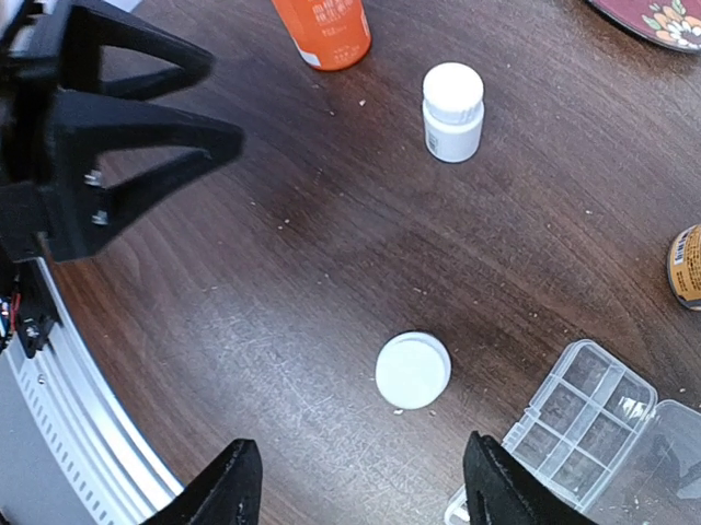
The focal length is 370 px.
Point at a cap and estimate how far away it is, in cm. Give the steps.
Position in the image: (412, 372)
Edges: (386, 344), (438, 395)
Size in the image = √((438 − 386)² + (395 − 344)²) = 73 px
Physical size ≈ 2.9 cm
Depth = focal length × physical size ÷ size in the image = 370 × 2.9 ÷ 73 = 14.7 cm
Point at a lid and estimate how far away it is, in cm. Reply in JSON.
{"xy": [617, 453], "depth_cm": 15.5}
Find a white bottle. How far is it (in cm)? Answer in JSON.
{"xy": [454, 88], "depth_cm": 16.0}
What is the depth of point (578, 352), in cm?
17.8
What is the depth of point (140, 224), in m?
0.258
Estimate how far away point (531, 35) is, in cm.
21.8
